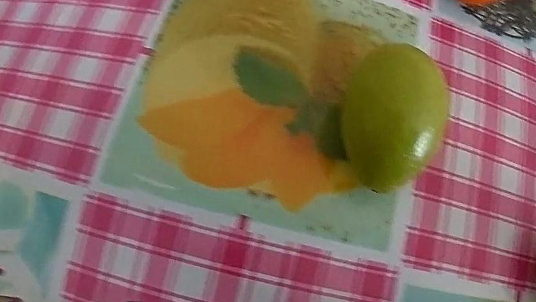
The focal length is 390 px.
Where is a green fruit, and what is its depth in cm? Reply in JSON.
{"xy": [394, 113], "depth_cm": 12.4}
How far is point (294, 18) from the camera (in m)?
0.159
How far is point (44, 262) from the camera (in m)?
0.126
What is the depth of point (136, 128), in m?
0.142
